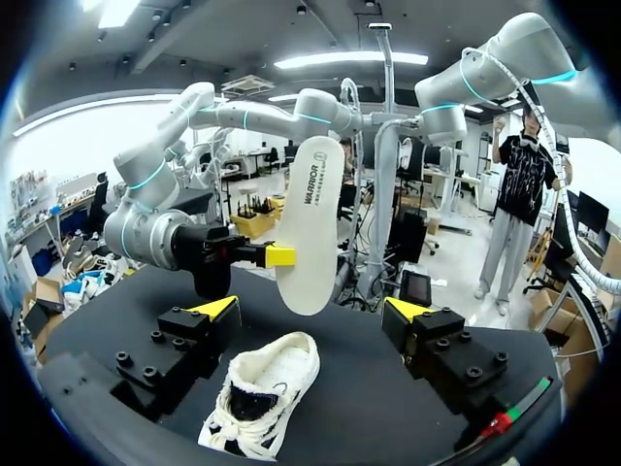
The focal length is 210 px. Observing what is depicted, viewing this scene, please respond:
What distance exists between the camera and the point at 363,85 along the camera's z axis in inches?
164.00

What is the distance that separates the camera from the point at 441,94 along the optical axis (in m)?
0.363

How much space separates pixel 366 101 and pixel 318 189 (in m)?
5.431

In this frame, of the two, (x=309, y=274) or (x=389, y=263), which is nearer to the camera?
(x=309, y=274)

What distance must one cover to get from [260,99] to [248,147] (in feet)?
5.134

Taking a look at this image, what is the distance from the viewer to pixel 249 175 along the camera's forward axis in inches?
233.10

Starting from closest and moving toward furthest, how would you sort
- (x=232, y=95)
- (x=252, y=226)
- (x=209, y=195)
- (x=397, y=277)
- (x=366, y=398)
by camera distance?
(x=366, y=398) → (x=397, y=277) → (x=209, y=195) → (x=252, y=226) → (x=232, y=95)

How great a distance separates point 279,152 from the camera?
6642 millimetres

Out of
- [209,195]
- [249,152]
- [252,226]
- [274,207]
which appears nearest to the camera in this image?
[209,195]

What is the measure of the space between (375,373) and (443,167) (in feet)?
12.194

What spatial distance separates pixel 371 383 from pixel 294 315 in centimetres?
20.6

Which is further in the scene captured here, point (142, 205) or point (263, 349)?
point (142, 205)

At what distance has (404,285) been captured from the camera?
1055 millimetres

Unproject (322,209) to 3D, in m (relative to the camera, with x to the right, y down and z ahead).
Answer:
(0.013, -0.024, 0.264)

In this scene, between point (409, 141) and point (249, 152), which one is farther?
point (249, 152)

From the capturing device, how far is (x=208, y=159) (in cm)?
179.5

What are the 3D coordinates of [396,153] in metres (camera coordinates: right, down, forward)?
(0.412, -0.362, 0.904)

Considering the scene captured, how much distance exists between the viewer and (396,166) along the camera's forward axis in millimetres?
954

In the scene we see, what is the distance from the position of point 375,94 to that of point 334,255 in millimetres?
5480

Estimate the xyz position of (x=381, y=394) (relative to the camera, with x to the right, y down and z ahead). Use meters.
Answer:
(0.105, 0.254, 0.221)

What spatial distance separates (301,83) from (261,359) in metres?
5.581

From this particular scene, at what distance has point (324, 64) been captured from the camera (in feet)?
11.423

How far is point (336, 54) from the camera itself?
2288 mm
